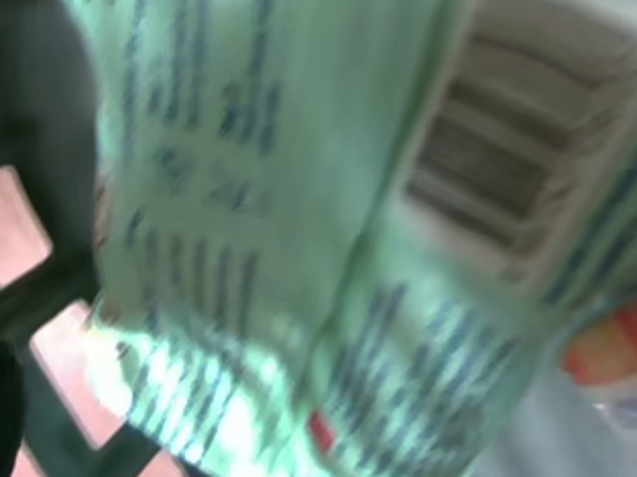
Query: Would shoving the pale green packet at (471, 21) rightward bring it closer to the middle of the picture?
Result: No
Query: Moving sideways, through which edge could the barcode at (530, 117) leave the frame after the shorter trip: left or right?
Result: Right
Query: Would the centre of the photo get closer to the barcode at (530, 117) if the barcode at (530, 117) were nudged slightly rightward?
Result: No
